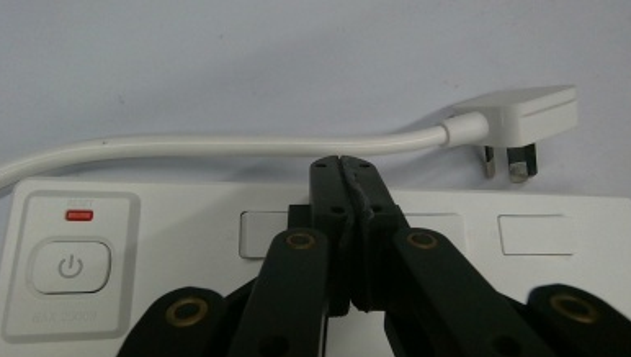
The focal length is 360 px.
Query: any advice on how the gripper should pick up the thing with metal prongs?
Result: grip it by its white plastic body and keep off the metal prongs and the cable.
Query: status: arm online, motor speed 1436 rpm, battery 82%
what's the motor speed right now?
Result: the motor speed is 1436 rpm.
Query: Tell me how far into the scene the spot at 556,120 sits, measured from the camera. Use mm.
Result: Estimated at 130 millimeters.
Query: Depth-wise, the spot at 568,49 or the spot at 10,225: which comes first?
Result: That would be the spot at 10,225.
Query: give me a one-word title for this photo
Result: electrical
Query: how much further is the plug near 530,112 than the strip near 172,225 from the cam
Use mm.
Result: It's 24 millimeters deeper.
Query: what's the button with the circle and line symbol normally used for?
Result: switching power on or off
